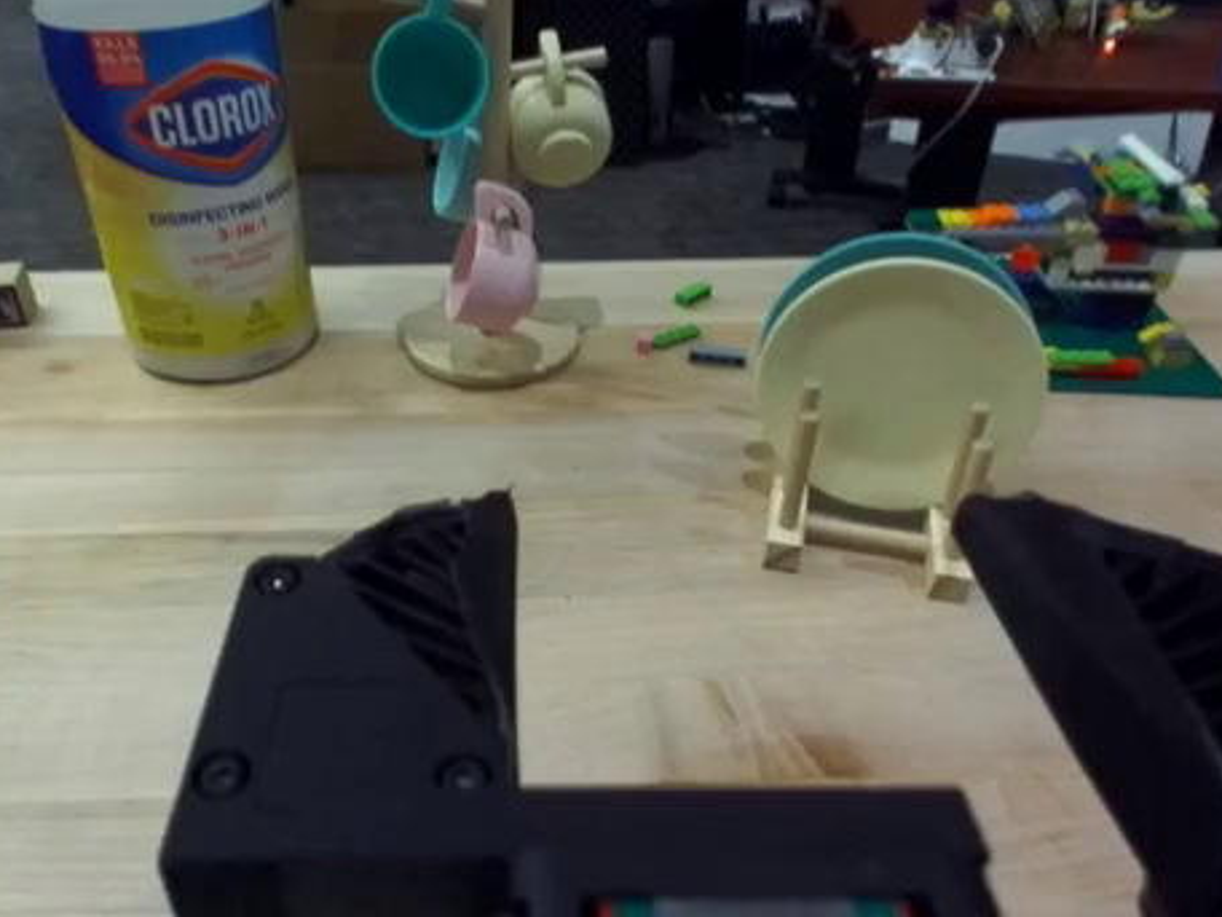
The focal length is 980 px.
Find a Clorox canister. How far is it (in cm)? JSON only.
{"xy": [172, 159], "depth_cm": 47.1}
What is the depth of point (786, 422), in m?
0.434
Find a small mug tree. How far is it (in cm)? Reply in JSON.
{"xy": [497, 172], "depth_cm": 50.6}
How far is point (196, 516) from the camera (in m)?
0.455
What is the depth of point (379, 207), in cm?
296.1
